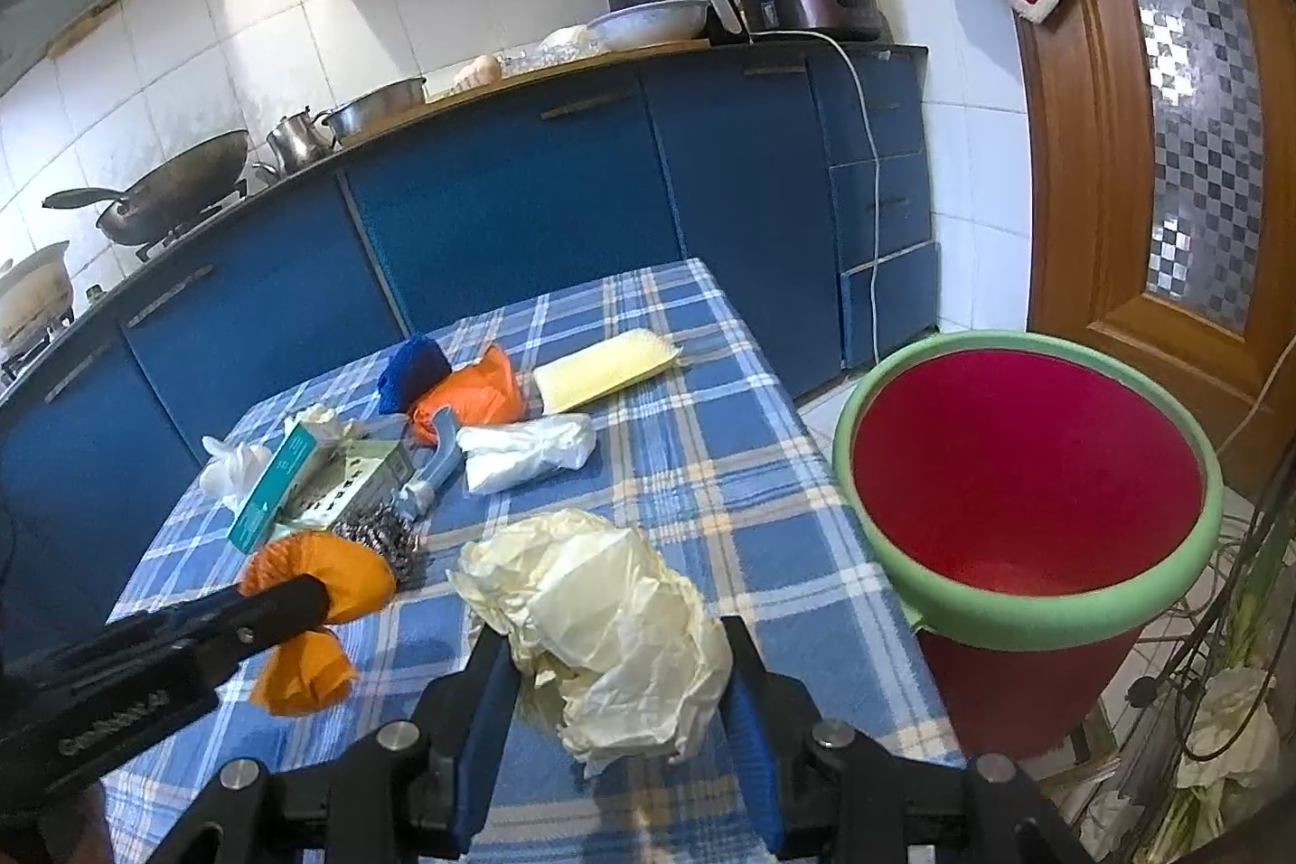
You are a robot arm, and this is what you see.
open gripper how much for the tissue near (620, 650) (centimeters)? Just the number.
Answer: 4
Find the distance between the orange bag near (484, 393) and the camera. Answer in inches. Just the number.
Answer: 13
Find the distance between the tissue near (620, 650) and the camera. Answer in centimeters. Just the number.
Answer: 10
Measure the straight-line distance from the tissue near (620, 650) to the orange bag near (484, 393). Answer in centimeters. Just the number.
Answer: 27
